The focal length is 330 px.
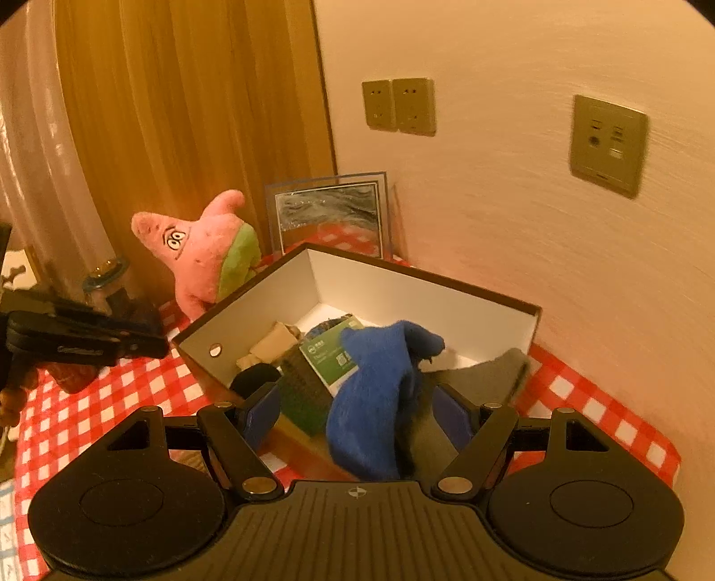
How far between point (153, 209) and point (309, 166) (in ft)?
1.109

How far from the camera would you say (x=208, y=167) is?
1.796ft

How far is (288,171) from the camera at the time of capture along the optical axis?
647mm

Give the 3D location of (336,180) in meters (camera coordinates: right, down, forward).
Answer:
(-0.036, -0.224, 0.551)

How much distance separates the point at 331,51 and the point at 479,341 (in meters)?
0.591

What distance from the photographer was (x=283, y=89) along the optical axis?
1.784 ft

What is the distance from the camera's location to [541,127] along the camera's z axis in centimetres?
28.9

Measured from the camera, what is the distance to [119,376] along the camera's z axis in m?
0.469

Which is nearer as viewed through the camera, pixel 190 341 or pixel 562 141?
pixel 562 141

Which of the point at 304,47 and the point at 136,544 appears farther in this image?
the point at 304,47

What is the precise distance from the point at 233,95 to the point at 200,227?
0.261 meters

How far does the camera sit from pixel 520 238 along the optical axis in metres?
0.392

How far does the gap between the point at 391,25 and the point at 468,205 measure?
31.2 centimetres

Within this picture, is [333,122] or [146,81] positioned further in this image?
[333,122]

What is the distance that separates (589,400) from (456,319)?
0.210 meters

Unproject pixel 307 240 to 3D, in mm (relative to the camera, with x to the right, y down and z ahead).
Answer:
(-89, -123, 589)

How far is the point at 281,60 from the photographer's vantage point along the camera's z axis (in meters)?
0.506

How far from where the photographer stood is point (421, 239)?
57.5 centimetres

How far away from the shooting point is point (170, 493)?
4.9cm

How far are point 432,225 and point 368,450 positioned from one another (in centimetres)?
39.3

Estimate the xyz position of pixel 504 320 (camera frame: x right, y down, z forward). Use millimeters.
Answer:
(164, 12, 348)

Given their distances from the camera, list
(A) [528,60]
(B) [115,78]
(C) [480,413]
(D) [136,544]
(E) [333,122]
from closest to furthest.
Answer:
(D) [136,544] < (C) [480,413] < (A) [528,60] < (B) [115,78] < (E) [333,122]

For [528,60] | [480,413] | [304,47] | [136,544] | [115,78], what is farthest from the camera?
[304,47]
